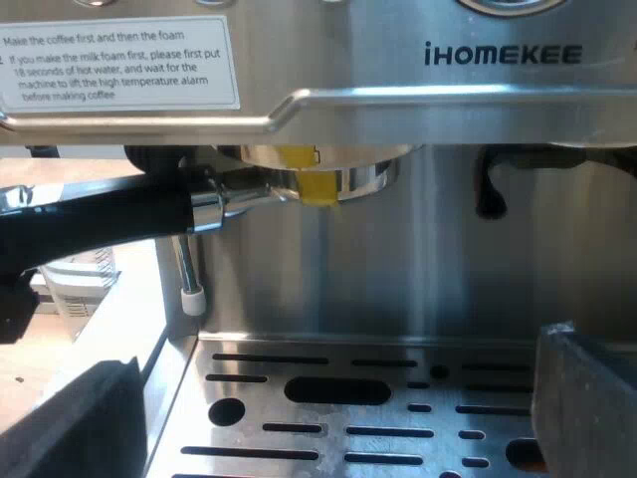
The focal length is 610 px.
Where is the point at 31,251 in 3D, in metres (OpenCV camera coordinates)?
(-0.106, 0.000, 0.220)

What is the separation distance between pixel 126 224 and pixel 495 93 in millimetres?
144

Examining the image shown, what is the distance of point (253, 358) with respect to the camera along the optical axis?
0.35 meters

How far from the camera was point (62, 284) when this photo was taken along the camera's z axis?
40.6 centimetres

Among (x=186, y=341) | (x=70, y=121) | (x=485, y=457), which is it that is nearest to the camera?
(x=70, y=121)

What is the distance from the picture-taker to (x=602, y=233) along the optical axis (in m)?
0.31

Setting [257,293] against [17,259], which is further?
[257,293]

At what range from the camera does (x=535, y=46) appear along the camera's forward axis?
15.5 centimetres

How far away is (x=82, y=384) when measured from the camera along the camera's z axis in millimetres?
88

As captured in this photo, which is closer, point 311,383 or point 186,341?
point 311,383

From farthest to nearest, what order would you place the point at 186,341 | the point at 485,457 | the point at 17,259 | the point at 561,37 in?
1. the point at 186,341
2. the point at 485,457
3. the point at 17,259
4. the point at 561,37

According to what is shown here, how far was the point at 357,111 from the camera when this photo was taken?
0.552 ft

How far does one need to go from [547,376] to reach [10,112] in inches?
6.33

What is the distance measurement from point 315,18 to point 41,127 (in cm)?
8.6

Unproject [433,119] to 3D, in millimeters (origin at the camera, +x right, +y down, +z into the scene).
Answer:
(29, -36, 168)

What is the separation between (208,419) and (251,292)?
0.243 feet

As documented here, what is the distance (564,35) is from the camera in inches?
6.03

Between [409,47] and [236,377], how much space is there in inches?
8.99

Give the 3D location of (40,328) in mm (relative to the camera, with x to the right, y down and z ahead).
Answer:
(-218, 59, 466)

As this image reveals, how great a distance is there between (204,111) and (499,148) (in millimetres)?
139

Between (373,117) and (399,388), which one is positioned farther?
(399,388)

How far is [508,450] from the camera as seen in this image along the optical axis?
28.8 centimetres

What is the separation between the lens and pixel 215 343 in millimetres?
358
